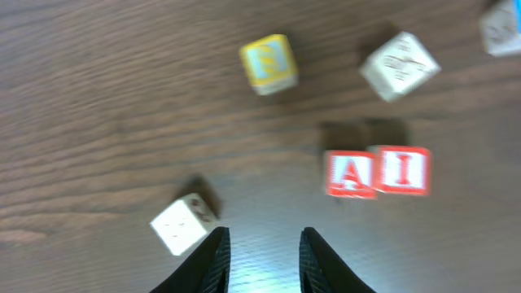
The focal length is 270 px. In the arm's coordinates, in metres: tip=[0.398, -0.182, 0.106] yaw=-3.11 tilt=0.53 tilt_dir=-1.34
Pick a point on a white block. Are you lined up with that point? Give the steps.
White block: pixel (185, 222)
Spot straight below the gripper: (277, 198)
Offset right in the image: about -0.064 m
Offset up in the image: about -0.015 m
Image right, in the arm's axes = (cos(yaw), sin(yaw)) = (cos(-3.11), sin(-3.11)) = (-1.000, -0.032)
Image up, in the arm's axes = (-sin(yaw), cos(yaw)) = (0.032, -1.000)
Move = offset right * image right + offset up * image up = -0.064 * (-1.000, -0.032) + (-0.015) * (0.032, -1.000) = (0.064, 0.017) m
Goal = tip + move = (0.398, -0.182) + (0.064, 0.017) = (0.462, -0.165) m
Distance to move = sqrt(0.064^2 + 0.017^2) = 0.066 m
Lined up (within 0.02 m)? 0.066 >= 0.02, so no
